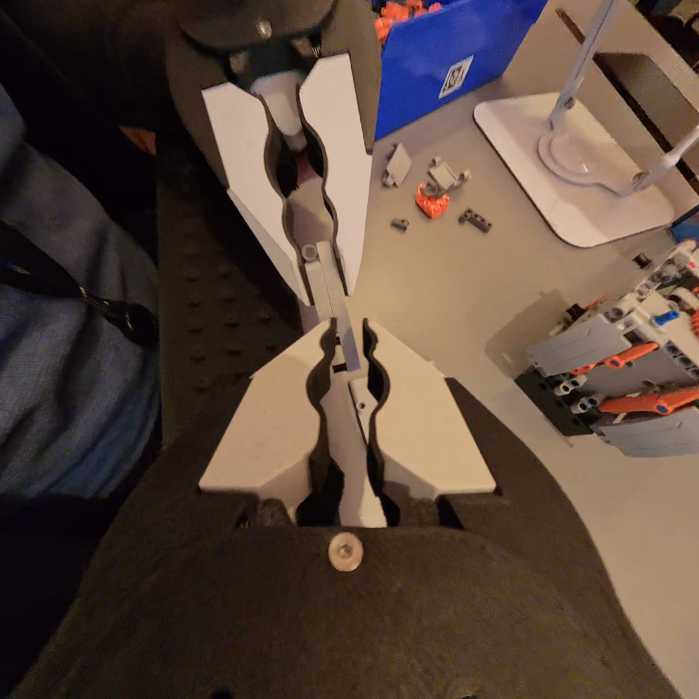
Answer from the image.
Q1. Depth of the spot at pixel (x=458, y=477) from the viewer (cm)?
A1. 6.5 centimetres.

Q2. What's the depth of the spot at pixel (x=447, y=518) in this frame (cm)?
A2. 6.1 centimetres.

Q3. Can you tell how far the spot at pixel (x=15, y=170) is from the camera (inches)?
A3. 6.8 inches.

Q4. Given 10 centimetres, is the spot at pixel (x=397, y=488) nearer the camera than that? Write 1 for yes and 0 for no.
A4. 1

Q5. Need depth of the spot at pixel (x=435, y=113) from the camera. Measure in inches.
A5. 13.9 inches.

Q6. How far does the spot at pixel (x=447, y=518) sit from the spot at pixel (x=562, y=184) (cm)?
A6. 41.0 centimetres.

